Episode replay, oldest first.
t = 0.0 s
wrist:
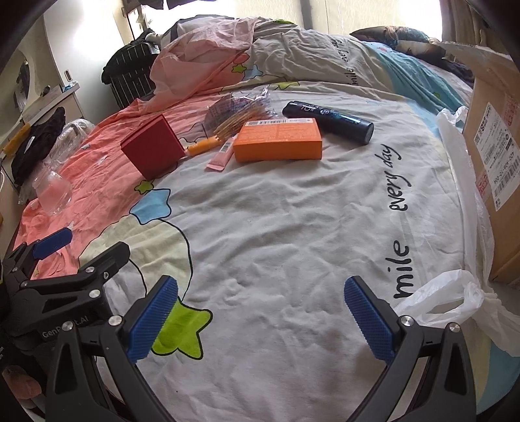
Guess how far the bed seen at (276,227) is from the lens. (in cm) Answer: about 16.8 cm
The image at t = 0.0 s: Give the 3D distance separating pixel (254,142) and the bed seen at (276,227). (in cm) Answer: about 10.1 cm
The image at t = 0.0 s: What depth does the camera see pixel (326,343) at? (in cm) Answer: about 10.8 cm
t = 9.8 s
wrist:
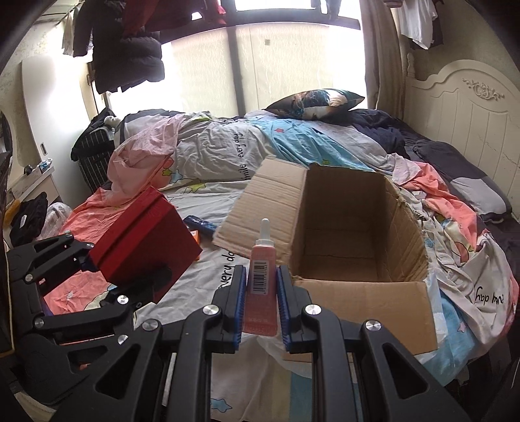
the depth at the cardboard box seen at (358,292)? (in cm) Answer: about 16.0 cm
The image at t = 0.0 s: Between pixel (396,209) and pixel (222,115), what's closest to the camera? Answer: pixel (396,209)
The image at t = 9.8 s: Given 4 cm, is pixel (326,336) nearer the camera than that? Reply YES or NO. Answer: NO
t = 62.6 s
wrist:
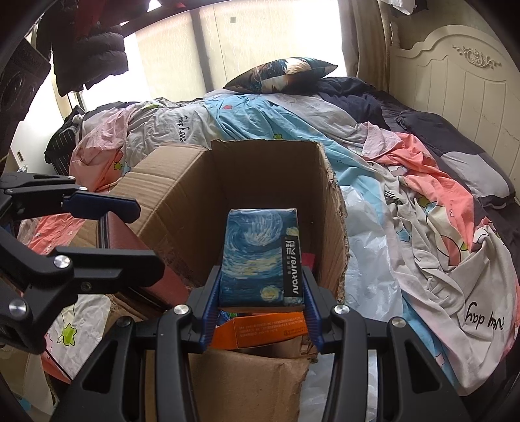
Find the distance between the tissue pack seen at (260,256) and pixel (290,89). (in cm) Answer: about 74.8 cm
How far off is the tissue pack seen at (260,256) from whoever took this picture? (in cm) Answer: about 10.6 cm
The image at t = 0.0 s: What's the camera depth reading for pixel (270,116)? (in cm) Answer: about 27.6 cm
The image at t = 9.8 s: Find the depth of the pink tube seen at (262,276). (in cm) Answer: about 11.4 cm
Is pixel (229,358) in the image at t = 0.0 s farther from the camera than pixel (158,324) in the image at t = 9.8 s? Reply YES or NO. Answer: YES
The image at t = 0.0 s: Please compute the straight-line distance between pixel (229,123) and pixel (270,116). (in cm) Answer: about 6.7 cm
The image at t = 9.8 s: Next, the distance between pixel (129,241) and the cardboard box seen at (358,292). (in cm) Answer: about 18.6 cm
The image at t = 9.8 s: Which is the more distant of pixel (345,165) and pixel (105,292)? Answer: pixel (345,165)
